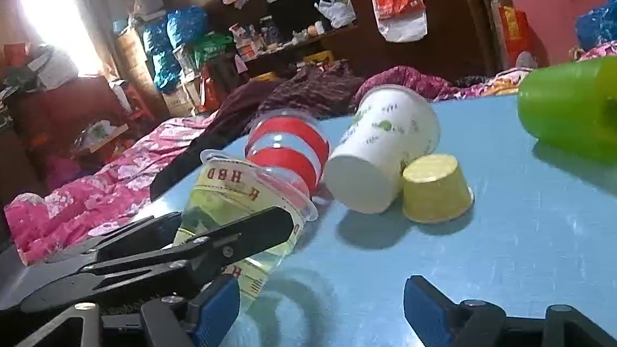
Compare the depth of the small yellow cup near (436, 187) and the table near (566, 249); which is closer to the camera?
the table
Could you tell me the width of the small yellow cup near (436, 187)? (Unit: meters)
approx. 0.043 m
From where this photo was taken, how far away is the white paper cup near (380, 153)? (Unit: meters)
approx. 0.251 m
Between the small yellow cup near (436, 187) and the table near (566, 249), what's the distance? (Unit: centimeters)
approx. 8.8 cm
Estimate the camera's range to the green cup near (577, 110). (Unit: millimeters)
approx. 217 mm
